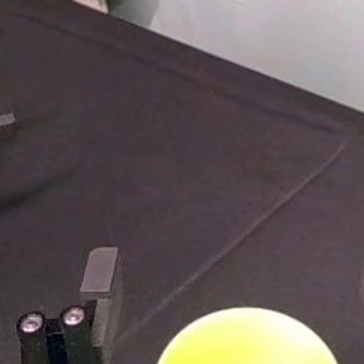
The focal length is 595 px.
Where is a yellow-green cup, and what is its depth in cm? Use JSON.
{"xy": [247, 354], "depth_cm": 21.9}
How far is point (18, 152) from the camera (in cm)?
47.9
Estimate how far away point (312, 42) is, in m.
0.865
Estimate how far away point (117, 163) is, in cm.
46.0
